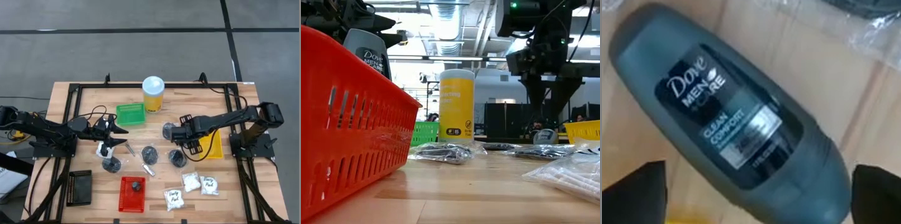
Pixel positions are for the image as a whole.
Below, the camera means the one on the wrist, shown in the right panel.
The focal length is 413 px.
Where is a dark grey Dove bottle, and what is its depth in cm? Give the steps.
Pixel: (733, 136)
Endpoints: (691, 163), (772, 81)
Size in pixels = sqrt((772 - 691)^2 + (163 - 81)^2) = 115 px
Physical size: about 4.2 cm
Depth = focal length * physical size / size in pixels = 413 * 4.2 / 115 = 15.1 cm
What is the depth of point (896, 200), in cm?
8.2
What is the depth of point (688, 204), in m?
0.194
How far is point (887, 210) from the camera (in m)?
0.085
